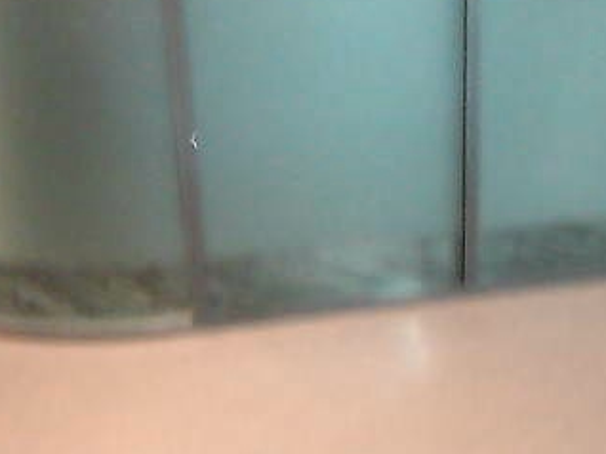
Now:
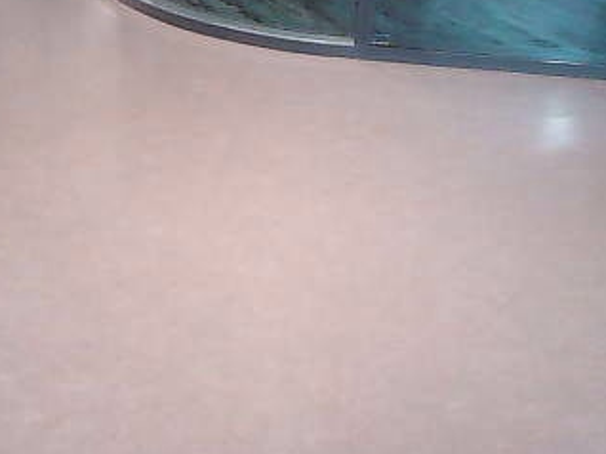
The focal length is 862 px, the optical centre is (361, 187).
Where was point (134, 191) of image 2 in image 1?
out of view
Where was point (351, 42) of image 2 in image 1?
[189, 317]
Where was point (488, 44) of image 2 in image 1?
[319, 292]
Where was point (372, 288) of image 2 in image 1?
out of view
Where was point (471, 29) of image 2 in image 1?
[300, 282]
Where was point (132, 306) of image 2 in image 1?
out of view
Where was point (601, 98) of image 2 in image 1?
[429, 324]
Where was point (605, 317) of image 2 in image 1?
out of view
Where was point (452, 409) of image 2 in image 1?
out of view
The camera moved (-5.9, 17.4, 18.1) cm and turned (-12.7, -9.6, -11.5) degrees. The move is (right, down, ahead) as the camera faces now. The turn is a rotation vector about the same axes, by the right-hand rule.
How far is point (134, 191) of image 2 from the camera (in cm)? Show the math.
Same point in image 1: out of view, so can't triangulate
Estimated depth ≈ 180.7 cm
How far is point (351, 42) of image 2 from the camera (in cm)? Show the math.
Same point in image 1: (189, 317)
Lens distortion: small
Corrected for the turn = (189, 317) rotated by (12.7, 9.6, 11.5) degrees = (333, 103)
Shift in y = 103 − 42 = 61 px
Pixels from centre = 103 − 187 = -84 px
Depth = (focal length × move down − pixels from centre × move ahead) ÷ shift = (862 × 17.4 − (-84) × 18.1) ÷ 61 = (14998.8 − (-1520.4)) ÷ 61 = 16519.2 ÷ 61 = 270.8 cm
